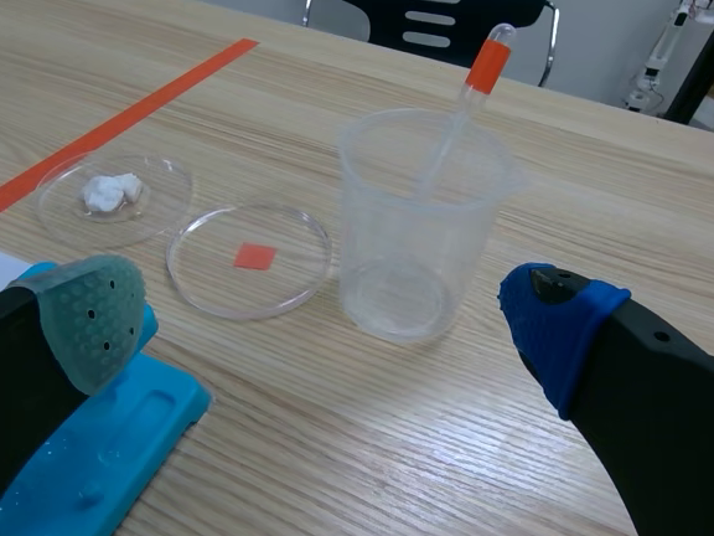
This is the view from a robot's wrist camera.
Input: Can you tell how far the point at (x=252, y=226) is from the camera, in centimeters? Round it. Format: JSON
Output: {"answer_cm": 30}
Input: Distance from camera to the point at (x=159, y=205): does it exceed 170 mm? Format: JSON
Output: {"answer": true}
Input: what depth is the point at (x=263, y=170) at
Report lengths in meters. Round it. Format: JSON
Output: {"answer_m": 0.34}
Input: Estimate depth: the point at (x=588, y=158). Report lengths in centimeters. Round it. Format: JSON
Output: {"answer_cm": 39}
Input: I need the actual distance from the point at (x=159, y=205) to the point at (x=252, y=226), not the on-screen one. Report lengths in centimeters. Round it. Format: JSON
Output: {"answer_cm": 6}
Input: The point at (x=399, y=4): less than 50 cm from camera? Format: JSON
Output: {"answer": false}
